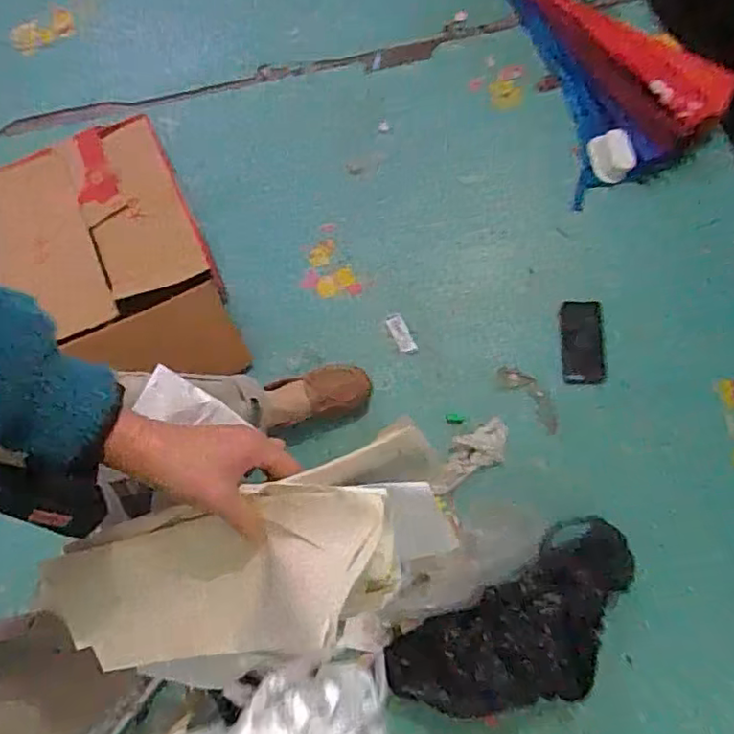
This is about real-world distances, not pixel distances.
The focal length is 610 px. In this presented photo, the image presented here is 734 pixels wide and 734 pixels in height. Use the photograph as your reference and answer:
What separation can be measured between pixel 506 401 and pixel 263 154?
0.690 m

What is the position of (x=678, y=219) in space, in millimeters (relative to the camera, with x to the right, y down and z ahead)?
(562, -265, 1097)

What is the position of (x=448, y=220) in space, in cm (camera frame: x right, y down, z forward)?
(15.8, -28.2, 117.5)

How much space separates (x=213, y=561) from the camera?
0.448 m

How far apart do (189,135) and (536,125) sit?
685mm

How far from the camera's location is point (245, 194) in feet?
4.069

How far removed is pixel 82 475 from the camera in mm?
375

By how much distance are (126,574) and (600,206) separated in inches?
40.35

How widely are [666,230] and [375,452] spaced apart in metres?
0.909

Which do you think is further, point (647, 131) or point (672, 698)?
point (647, 131)

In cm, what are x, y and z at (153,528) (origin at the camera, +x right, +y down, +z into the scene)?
(-15.5, 11.7, 44.2)

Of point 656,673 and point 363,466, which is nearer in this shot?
point 363,466

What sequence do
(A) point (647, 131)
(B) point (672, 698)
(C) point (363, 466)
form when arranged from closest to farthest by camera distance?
(C) point (363, 466)
(B) point (672, 698)
(A) point (647, 131)

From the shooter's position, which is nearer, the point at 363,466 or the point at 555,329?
the point at 363,466

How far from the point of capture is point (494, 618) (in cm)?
92.2

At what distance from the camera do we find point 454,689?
91.0cm

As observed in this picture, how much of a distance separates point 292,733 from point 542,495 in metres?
0.786

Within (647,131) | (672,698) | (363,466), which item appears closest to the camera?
(363,466)

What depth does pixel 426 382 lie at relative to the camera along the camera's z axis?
1122 mm

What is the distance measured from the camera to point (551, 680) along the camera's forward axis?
86.6 centimetres

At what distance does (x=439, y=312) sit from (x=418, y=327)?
0.155 ft

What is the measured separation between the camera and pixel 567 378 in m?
1.083

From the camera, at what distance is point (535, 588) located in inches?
36.78
